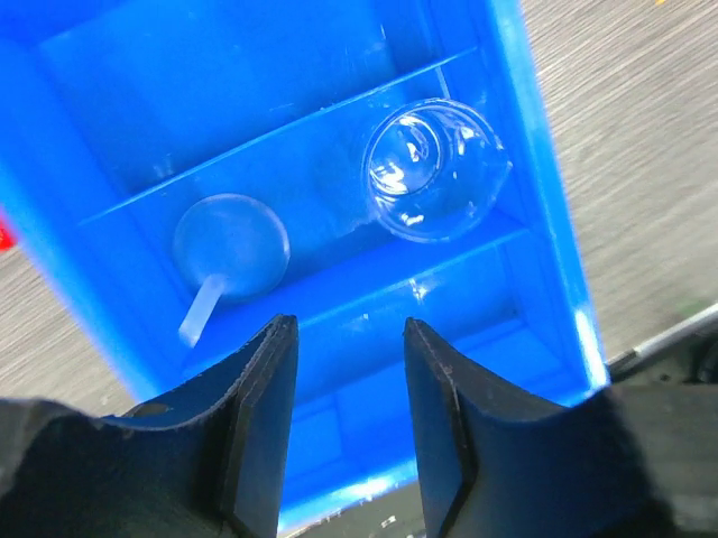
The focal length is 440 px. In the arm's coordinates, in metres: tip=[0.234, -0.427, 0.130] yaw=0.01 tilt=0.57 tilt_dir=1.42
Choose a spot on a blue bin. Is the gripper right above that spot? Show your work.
Blue bin: at (541, 213)
Where the gripper would land: (332, 241)
Offset right in the picture ≈ 0.081 m
Offset up in the picture ≈ 0.031 m
Picture right, in the arm's axes = (cos(yaw), sin(yaw)) = (cos(0.01), sin(0.01)) = (1.000, 0.010)
Picture up, in the arm's axes = (-sin(yaw), cos(yaw)) = (-0.010, 1.000)
Move = offset right × picture right + offset up × picture up = 0.081 × (1.000, 0.010) + 0.031 × (-0.010, 1.000) = (0.081, 0.032) m
New position = tip + move = (0.234, -0.427) + (0.081, 0.032) = (0.315, -0.395) m
Distance to move = √(0.081² + 0.032²) = 0.087 m
Lined up (within 0.02 m)? 0.087 ≥ 0.02, so no
